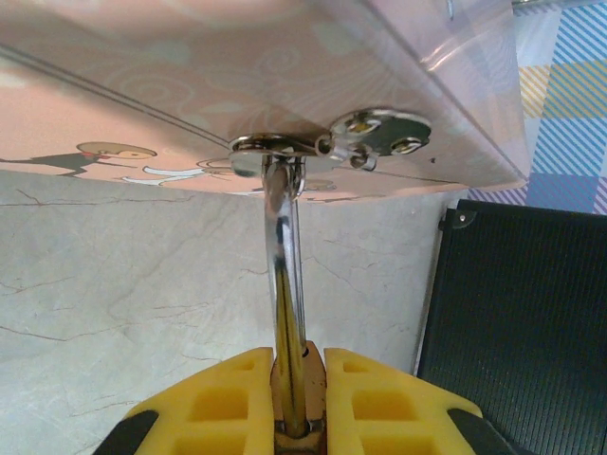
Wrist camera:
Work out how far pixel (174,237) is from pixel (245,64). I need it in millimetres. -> 135
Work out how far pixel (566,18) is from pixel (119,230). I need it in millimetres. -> 745
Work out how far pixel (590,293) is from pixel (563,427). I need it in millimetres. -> 143
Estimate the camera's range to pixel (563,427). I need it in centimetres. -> 38.2
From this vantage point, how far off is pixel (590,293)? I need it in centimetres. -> 37.3
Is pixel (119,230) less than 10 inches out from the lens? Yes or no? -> yes
